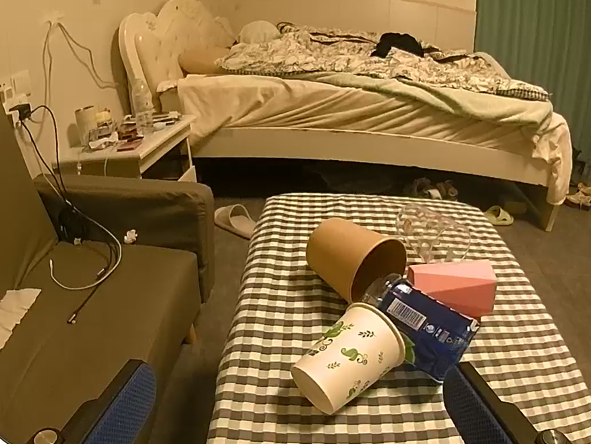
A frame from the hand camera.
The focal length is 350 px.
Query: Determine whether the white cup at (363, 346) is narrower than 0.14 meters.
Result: Yes.
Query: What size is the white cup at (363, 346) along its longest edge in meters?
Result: Around 0.093 meters.
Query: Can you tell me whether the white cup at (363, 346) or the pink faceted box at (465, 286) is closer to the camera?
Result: The white cup.
